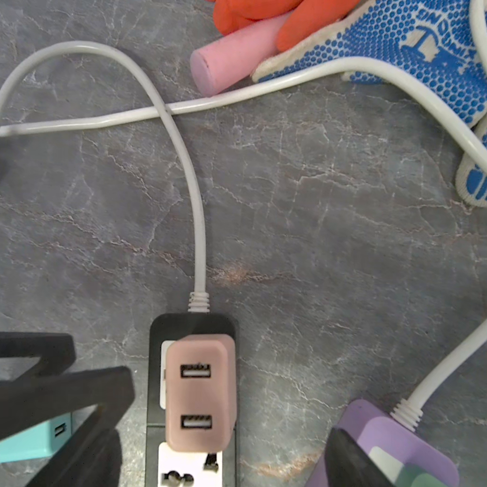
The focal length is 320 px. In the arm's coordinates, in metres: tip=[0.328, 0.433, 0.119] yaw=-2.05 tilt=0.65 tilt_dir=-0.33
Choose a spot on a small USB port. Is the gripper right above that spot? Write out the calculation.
Small USB port: pixel (191, 421)
Going straight down, the gripper lands at: (227, 420)
Gap right in the image ≈ -0.015 m
Gap up in the image ≈ -0.001 m
Image right, in the arm's axes = (cos(yaw), sin(yaw)) = (cos(-2.05), sin(-2.05)) = (-0.461, -0.887)
Image up, in the arm's axes = (-sin(yaw), cos(yaw)) = (0.887, -0.461)
Move = gap right · image right + gap up · image up = -0.015 · (-0.461, -0.887) + (-0.001) · (0.887, -0.461) = (0.006, 0.014) m
Target = tip + move = (0.328, 0.433) + (0.006, 0.014) = (0.334, 0.447) m
Length of the move = √(0.006² + 0.014²) = 0.015 m
Lined up (within 0.02 m)? 0.015 < 0.02, so yes
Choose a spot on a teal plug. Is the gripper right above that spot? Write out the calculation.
Teal plug: pixel (35, 442)
Going straight down, the gripper lands at: (227, 420)
Gap right in the image ≈ -0.116 m
Gap up in the image ≈ -0.026 m
Image right, in the arm's axes = (cos(yaw), sin(yaw)) = (cos(-2.05), sin(-2.05)) = (-0.461, -0.887)
Image up, in the arm's axes = (-sin(yaw), cos(yaw)) = (0.887, -0.461)
Move = gap right · image right + gap up · image up = -0.116 · (-0.461, -0.887) + (-0.026) · (0.887, -0.461) = (0.030, 0.115) m
Target = tip + move = (0.328, 0.433) + (0.030, 0.115) = (0.358, 0.548) m
Length of the move = √(0.030² + 0.115²) = 0.119 m
Lined up (within 0.02 m)? 0.119 ≥ 0.02, so no
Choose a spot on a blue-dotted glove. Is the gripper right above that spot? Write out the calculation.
Blue-dotted glove: pixel (414, 34)
Going straight down, the gripper lands at: (227, 420)
Gap right in the image ≈ 0.117 m
Gap up in the image ≈ 0.206 m
Image right, in the arm's axes = (cos(yaw), sin(yaw)) = (cos(-2.05), sin(-2.05)) = (-0.461, -0.887)
Image up, in the arm's axes = (-sin(yaw), cos(yaw)) = (0.887, -0.461)
Move = gap right · image right + gap up · image up = 0.117 · (-0.461, -0.887) + 0.206 · (0.887, -0.461) = (0.129, -0.199) m
Target = tip + move = (0.328, 0.433) + (0.129, -0.199) = (0.457, 0.234) m
Length of the move = √(0.129² + (-0.199)²) = 0.237 m
Lined up (within 0.02 m)? 0.237 ≥ 0.02, so no
